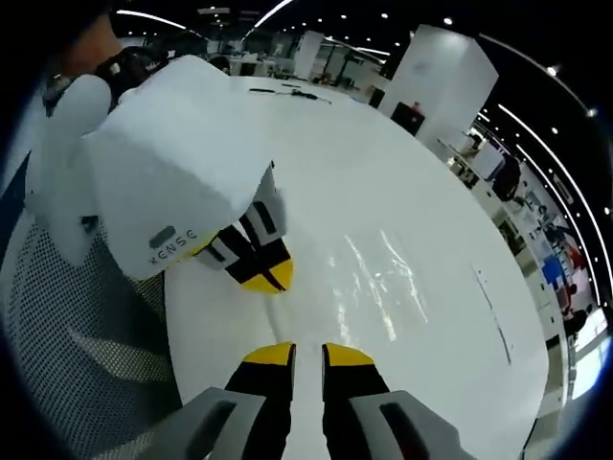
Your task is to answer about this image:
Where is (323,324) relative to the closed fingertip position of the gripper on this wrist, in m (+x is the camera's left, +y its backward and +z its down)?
(-0.006, -0.079, 0.031)

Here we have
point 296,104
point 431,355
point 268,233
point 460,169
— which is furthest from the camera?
point 460,169

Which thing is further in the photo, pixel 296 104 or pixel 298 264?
pixel 296 104

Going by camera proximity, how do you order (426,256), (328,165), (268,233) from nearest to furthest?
(268,233) → (426,256) → (328,165)

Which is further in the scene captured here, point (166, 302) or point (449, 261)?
point (449, 261)

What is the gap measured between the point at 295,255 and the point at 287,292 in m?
0.052

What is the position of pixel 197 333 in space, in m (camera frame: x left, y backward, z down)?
(0.107, -0.162, 0.086)

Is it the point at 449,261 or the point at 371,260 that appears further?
the point at 449,261

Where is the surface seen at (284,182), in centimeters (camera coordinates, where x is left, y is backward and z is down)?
(3.9, -33.3, -10.7)

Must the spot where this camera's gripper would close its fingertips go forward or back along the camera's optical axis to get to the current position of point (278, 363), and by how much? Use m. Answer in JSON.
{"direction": "back", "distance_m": 0.047}

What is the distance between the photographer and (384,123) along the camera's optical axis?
0.982 m

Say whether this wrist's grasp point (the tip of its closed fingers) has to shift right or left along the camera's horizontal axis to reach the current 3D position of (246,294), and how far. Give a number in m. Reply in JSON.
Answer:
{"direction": "left", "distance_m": 0.076}

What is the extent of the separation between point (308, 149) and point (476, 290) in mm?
507

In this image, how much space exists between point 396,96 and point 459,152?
1.160 metres

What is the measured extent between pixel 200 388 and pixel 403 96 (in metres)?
3.103

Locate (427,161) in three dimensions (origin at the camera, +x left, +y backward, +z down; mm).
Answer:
(-563, -768, -392)

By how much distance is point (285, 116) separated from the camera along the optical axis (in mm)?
556

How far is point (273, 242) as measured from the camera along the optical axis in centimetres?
15.3

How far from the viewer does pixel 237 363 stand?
157 millimetres

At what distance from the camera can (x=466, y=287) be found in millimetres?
320

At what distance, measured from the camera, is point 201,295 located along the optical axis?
186mm

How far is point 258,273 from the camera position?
0.167m

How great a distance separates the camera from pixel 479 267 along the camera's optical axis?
1.257 feet

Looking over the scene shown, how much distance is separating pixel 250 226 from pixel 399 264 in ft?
0.809

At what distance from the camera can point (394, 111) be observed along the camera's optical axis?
2.008 metres

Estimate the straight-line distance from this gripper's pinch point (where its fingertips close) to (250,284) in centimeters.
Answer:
7.8

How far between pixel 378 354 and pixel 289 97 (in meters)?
1.007
